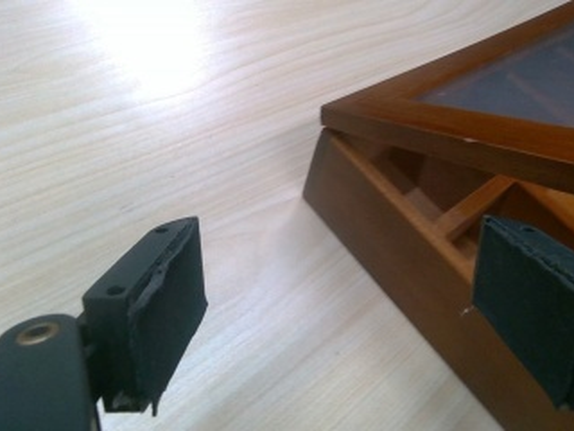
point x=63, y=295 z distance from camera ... 17 centimetres.
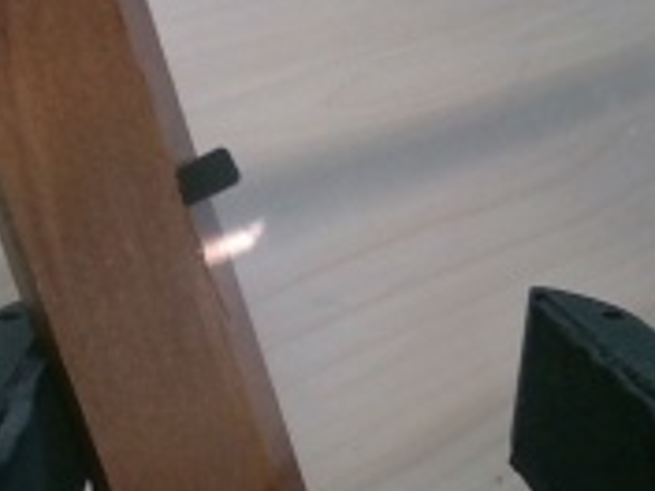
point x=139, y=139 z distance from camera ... 8 centimetres.
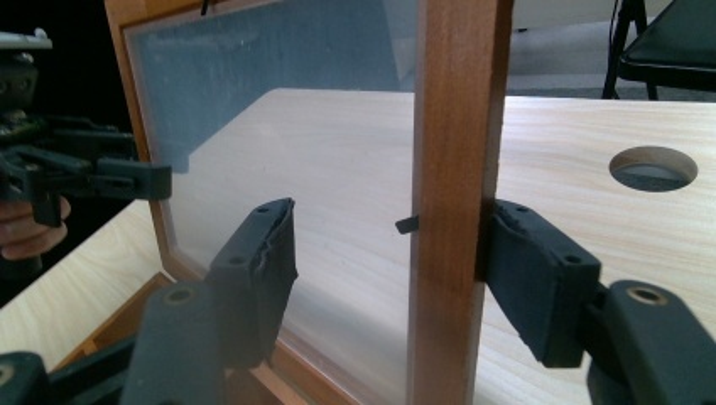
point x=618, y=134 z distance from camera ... 30 centimetres.
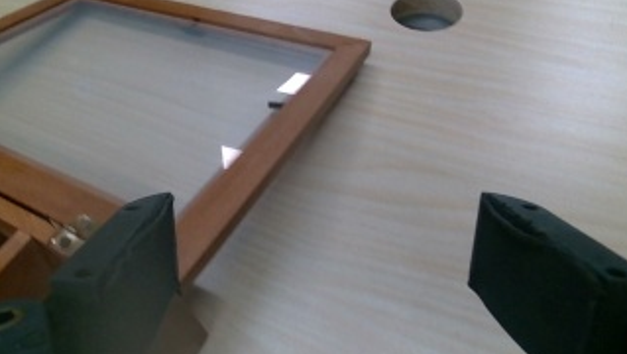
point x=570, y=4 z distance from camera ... 31 centimetres.
